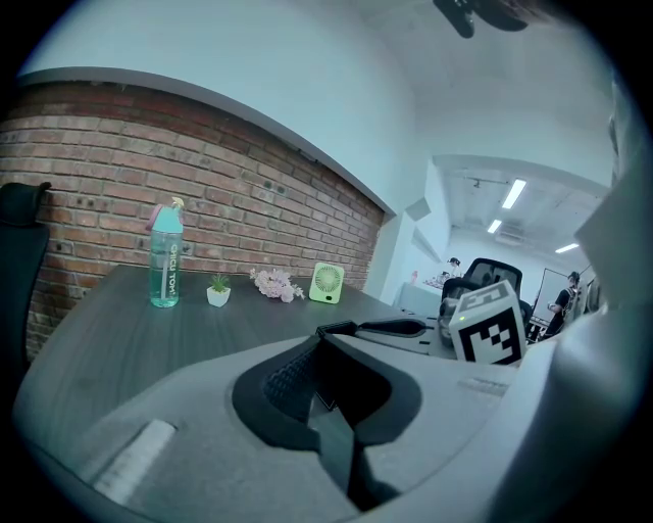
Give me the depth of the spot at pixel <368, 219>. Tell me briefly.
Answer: I'd say 128.1 centimetres.
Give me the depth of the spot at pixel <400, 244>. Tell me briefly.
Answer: I'd say 140.2 centimetres.
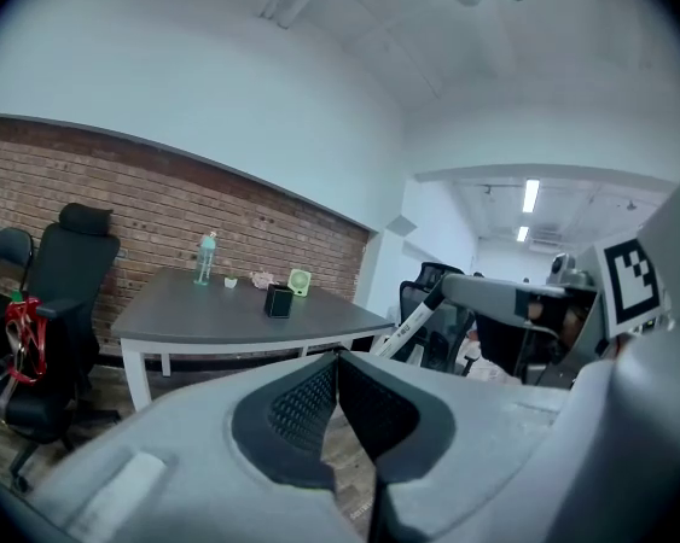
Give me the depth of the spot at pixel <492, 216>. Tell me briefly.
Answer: I'd say 376.4 centimetres.
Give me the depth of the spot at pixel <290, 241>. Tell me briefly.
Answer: I'd say 139.5 centimetres.
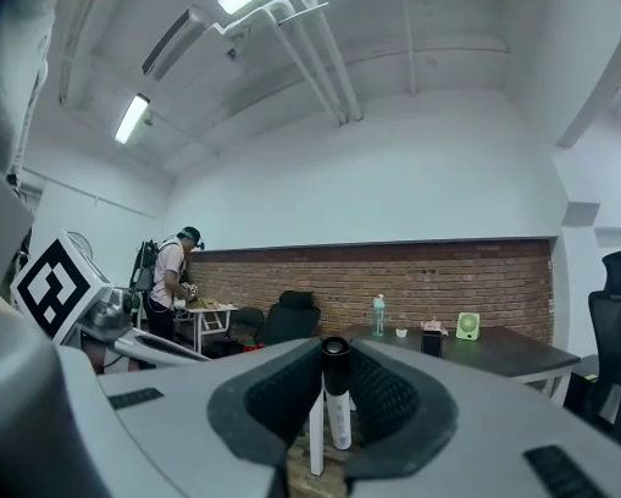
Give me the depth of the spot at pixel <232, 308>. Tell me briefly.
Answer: I'd say 204.9 centimetres.
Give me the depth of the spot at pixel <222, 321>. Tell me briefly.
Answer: I'd say 197.6 centimetres.
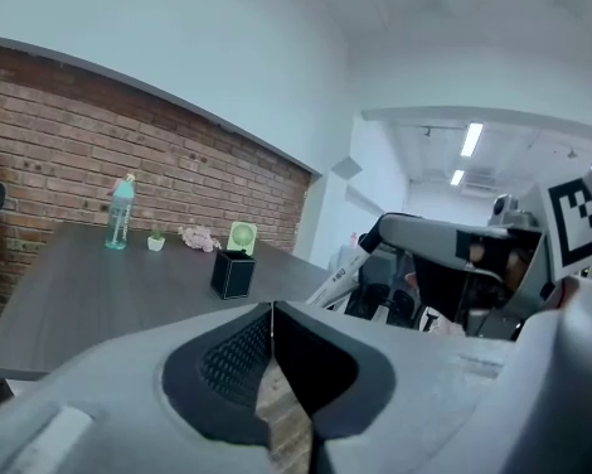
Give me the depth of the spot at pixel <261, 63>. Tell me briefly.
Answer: I'd say 87.6 centimetres.
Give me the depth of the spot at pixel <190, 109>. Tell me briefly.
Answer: I'd say 73.9 centimetres.
